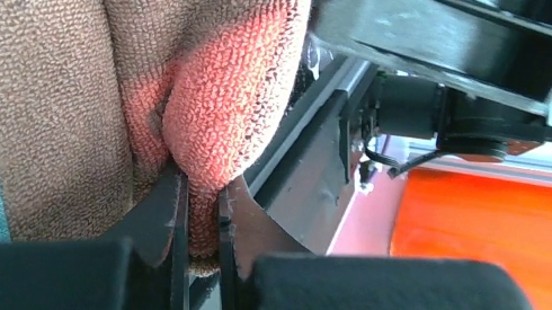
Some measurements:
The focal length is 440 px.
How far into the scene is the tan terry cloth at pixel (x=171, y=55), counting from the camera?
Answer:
4.5 inches
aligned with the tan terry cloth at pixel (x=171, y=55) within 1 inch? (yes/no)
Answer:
no
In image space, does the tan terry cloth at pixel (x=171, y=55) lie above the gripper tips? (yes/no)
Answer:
yes
